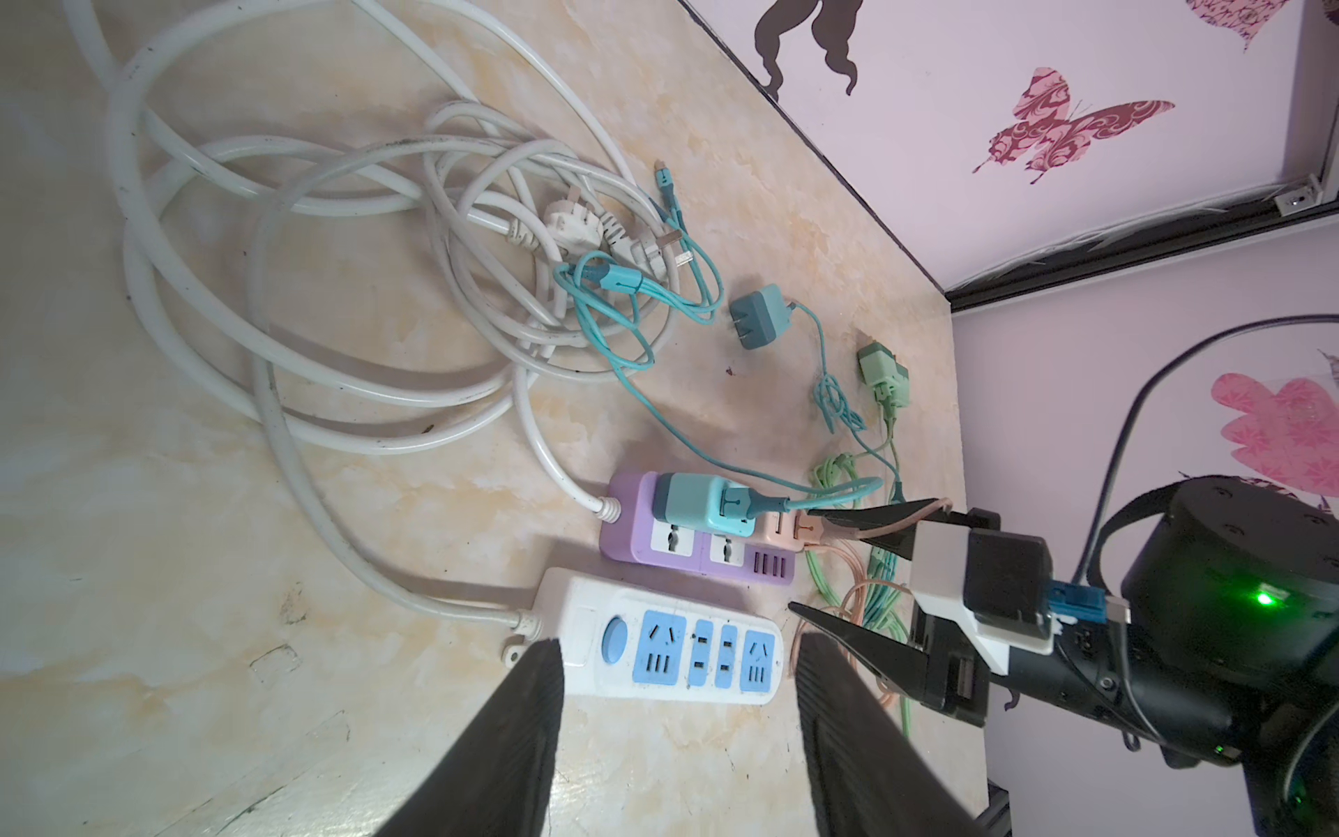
[request] For a two-finger grasp, how wide is the dark teal charger in centimeters?
[reply] Approximately 4.1 cm.
[request] Which of the desk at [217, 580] and the dark teal charger is at the greater distance from the camera?
[reply] the dark teal charger
[request] Find the depth of the white power strip. I need it in centimeters.
[reply] About 22.9 cm.
